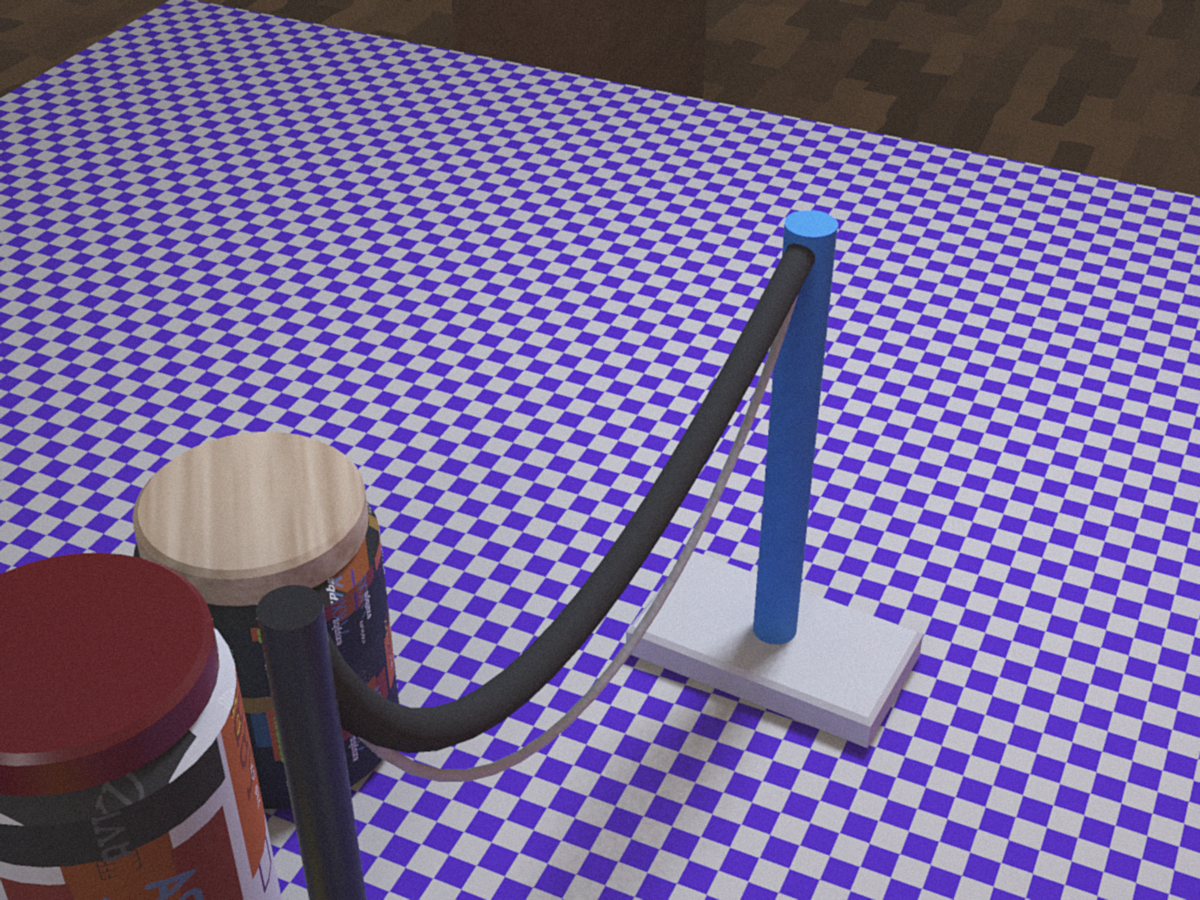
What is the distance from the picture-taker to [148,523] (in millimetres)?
505

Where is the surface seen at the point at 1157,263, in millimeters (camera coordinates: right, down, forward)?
(294, -98, 843)

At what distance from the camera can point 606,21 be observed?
2.147 metres

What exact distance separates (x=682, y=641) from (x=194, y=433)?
0.263 meters

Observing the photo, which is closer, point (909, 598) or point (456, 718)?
point (456, 718)

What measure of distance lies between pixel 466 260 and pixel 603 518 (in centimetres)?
22.4

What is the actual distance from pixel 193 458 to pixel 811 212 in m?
0.218

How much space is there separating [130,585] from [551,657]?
0.380 ft

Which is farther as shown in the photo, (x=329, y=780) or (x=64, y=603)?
(x=64, y=603)

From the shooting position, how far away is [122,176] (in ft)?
3.024

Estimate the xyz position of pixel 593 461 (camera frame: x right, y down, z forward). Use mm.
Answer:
(-3, 5, 710)

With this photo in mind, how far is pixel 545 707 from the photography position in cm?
59.3

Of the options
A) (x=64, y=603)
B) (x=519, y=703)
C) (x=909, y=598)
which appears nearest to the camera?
(x=519, y=703)

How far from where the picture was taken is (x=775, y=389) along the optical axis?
53.2cm

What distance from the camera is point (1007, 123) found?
2544mm

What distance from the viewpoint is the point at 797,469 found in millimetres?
547

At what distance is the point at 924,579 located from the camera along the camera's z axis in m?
0.648

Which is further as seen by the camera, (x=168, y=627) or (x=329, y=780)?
(x=168, y=627)

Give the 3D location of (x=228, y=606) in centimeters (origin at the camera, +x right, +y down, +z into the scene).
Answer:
(-11.5, 4.9, 49.7)

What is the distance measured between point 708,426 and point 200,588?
164 mm

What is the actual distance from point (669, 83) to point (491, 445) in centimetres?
179.2

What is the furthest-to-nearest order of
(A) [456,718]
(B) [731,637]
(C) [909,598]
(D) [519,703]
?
(C) [909,598] → (B) [731,637] → (D) [519,703] → (A) [456,718]

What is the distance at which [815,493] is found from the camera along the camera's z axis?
69.2 cm
